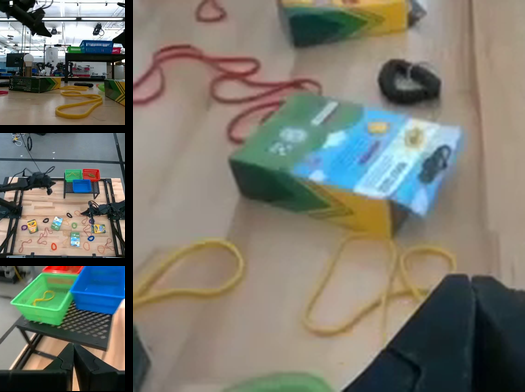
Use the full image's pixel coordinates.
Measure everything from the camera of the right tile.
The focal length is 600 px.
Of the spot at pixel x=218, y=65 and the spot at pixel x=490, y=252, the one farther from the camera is the spot at pixel x=218, y=65.
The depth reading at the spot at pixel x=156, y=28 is 534 mm.
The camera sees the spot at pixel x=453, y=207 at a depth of 322 mm.
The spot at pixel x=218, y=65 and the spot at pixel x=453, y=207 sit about 235 mm from each other.
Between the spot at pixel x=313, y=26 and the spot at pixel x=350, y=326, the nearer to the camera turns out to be the spot at pixel x=350, y=326.
